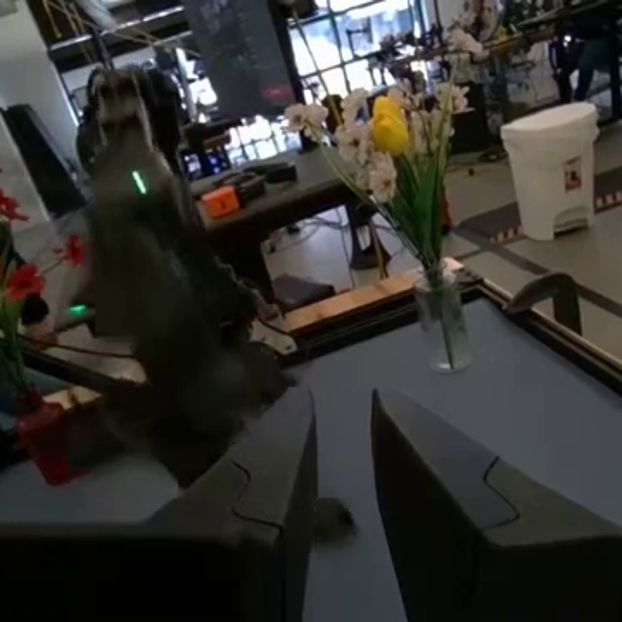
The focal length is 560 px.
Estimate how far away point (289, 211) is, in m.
1.127
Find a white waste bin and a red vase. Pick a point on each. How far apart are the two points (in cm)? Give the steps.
White waste bin: pixel (552, 137), depth ≈ 276.8 cm
Red vase: pixel (40, 424), depth ≈ 67.7 cm
Difference across the image ≈ 188.8 cm
Depth difference = 276.8 - 67.7 = 209.1 cm
Distance = √(difference across the image² + depth difference²) = √(188.8² + 209.1²) = 281.7 cm
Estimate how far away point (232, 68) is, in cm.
129.0
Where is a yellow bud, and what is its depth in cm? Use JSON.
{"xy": [389, 128], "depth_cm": 51.7}
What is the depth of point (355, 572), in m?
0.467
